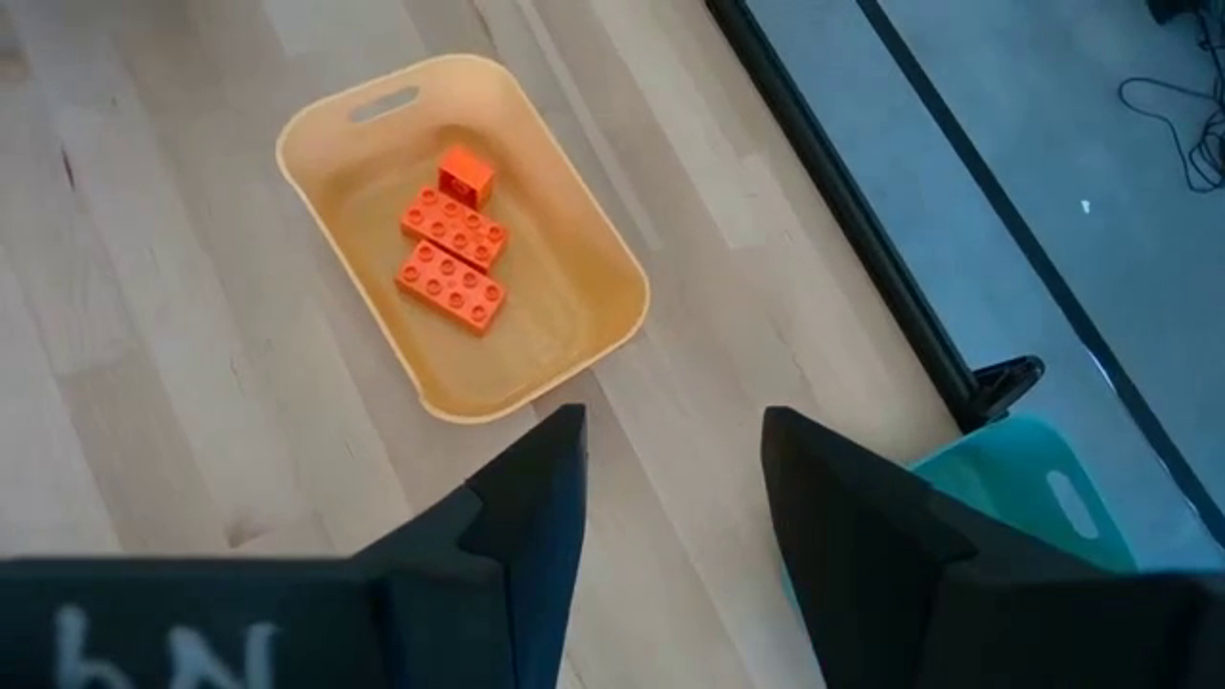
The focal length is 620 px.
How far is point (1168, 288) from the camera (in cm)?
174.4
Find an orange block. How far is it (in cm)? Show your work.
Pixel: (456, 289)
Edges: (406, 261), (496, 313)
Span in the image = sqrt((496 - 406)^2 + (313 - 261)^2) = 104 px
Actual span ≈ 6.5 cm
Depth = focal length * actual span / span in the image = 620 * 6.5 / 104 = 38.8 cm
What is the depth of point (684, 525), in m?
0.413
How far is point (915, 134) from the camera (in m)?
1.664
